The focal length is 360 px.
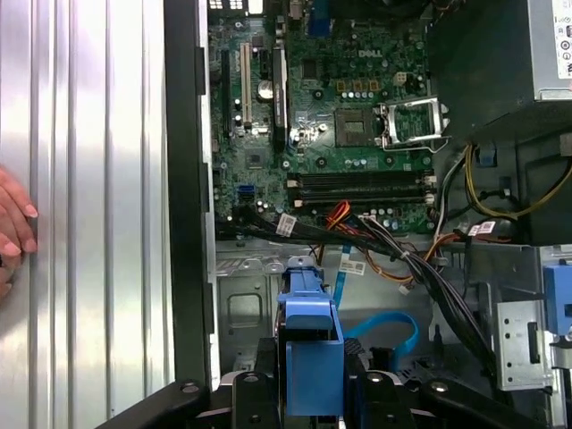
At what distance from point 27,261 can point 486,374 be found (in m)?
0.454

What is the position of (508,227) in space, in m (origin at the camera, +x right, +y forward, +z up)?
(0.249, 0.390, -0.010)

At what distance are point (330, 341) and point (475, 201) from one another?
1.006 ft

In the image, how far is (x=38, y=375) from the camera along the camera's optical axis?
377mm

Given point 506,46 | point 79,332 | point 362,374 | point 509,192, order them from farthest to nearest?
1. point 509,192
2. point 79,332
3. point 506,46
4. point 362,374

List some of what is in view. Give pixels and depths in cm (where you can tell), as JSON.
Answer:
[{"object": "blue carrier", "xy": [309, 345], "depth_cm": 12.9}, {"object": "loose blue flat wire", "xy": [414, 337]}]

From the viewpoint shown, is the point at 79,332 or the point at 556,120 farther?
the point at 79,332

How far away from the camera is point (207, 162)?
0.228 m

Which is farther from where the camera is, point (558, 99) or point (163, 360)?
point (163, 360)

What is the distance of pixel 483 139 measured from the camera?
36.3cm

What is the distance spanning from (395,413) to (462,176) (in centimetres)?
36.5

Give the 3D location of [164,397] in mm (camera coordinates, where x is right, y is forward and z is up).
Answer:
(-34, 101, -51)

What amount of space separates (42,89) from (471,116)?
1.480 feet

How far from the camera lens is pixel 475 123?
0.325 metres

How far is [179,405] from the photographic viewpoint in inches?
3.83

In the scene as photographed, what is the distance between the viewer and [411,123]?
393 millimetres

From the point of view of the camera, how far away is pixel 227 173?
378 millimetres

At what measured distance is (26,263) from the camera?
1.248 ft
